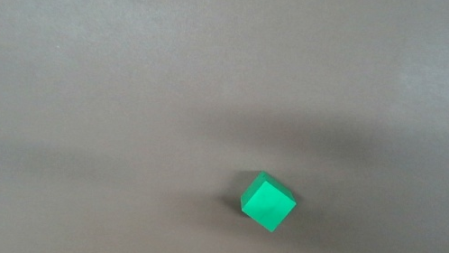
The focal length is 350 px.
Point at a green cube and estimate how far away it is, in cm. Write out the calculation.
Position in the image: (269, 200)
Edge pixels: (248, 186), (285, 216)
Apparent size = √((285 − 248)² + (216 − 186)²) = 48 px
Real size ≈ 4.2 cm
Depth = focal length × real size / apparent size = 350 × 4.2 / 48 = 30.6 cm
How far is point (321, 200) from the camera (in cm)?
32.3
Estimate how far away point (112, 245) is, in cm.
34.1
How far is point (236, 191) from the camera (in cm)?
32.6
